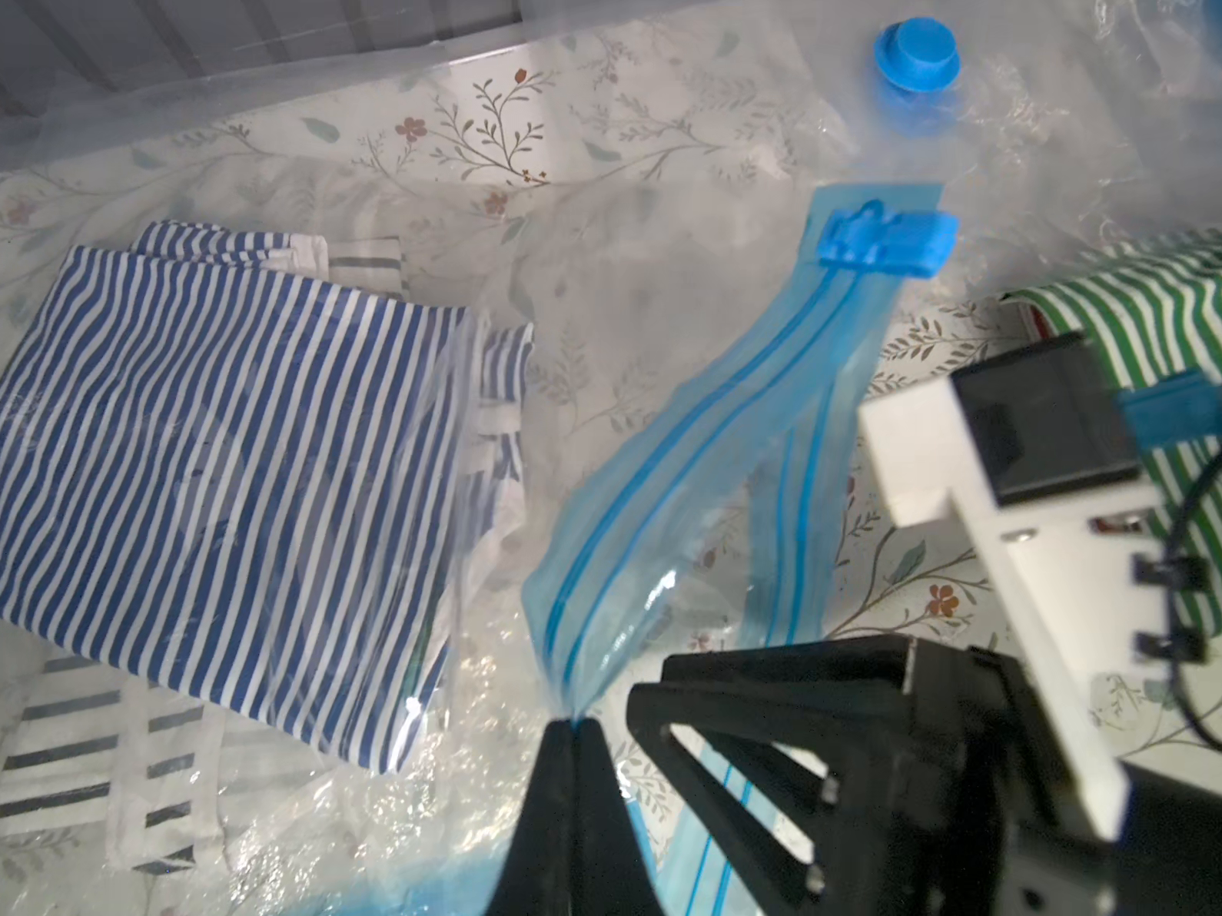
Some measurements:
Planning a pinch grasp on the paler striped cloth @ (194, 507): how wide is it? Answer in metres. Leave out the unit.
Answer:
0.267
